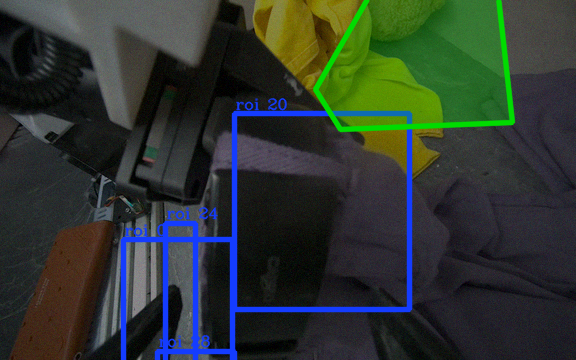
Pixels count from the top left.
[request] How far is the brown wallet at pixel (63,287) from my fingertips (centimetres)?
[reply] 40.4 centimeters
